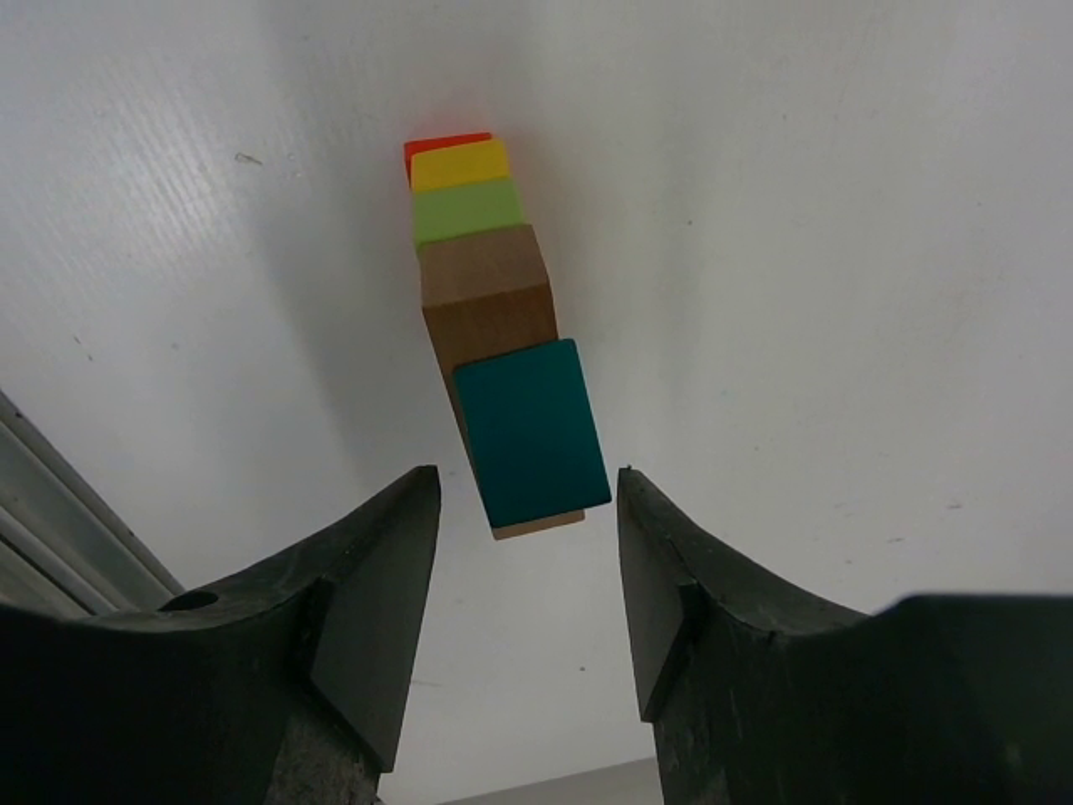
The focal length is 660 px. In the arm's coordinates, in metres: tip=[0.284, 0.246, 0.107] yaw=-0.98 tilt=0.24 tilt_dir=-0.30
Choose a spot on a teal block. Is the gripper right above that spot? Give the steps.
Teal block: at (532, 433)
Where the gripper would land: (525, 482)
Gap right in the picture ≈ 0.002 m
Gap up in the picture ≈ 0.019 m
Picture right, in the arm's axes = (cos(yaw), sin(yaw)) = (cos(-0.98), sin(-0.98)) = (0.557, -0.830)
Picture up, in the arm's axes = (-sin(yaw), cos(yaw)) = (0.830, 0.557)
Move = gap right · picture right + gap up · picture up = 0.002 · (0.557, -0.830) + 0.019 · (0.830, 0.557) = (0.017, 0.009) m
Goal = tip + move = (0.284, 0.246) + (0.017, 0.009) = (0.301, 0.255) m
Length of the move = √(0.017² + 0.009²) = 0.019 m
Lined up (within 0.02 m)? 0.019 < 0.02, so yes
